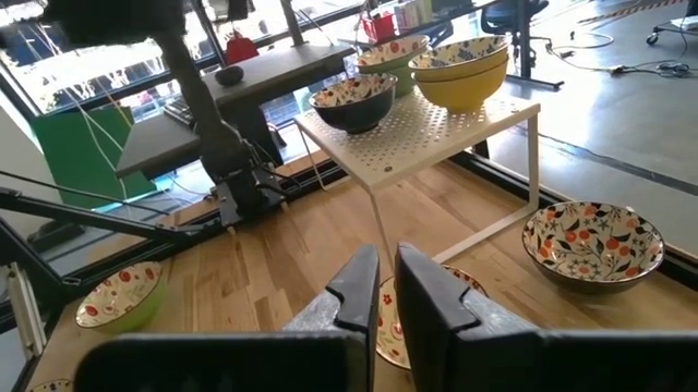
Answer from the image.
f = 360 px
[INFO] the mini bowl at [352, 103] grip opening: 9.9 centimetres
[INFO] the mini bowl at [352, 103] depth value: 43.0 centimetres
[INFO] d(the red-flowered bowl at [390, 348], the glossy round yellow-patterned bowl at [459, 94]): 29.2 centimetres
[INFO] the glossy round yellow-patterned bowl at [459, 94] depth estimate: 41.1 centimetres
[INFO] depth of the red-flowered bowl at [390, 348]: 35.6 centimetres
